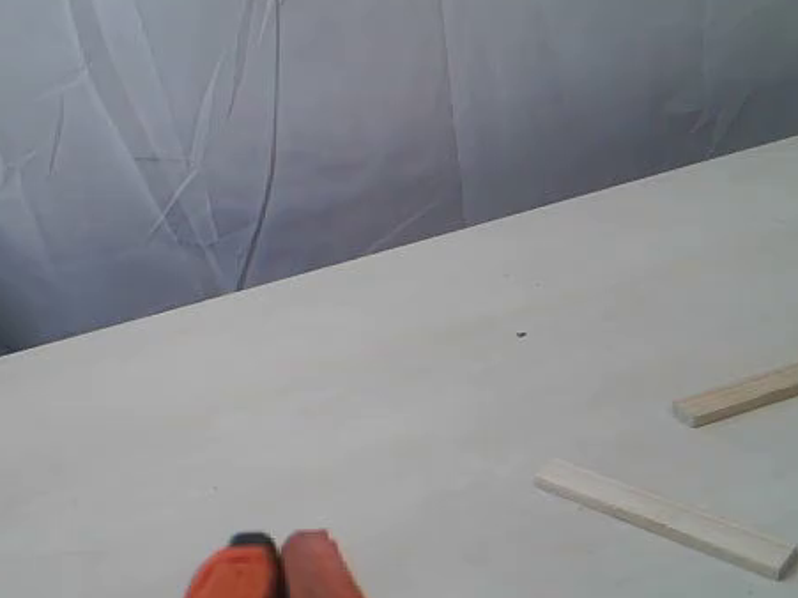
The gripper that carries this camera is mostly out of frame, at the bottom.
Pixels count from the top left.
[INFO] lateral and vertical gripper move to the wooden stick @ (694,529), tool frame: 0.18 meters right, 0.12 meters down
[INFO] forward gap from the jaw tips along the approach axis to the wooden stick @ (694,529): 0.22 meters
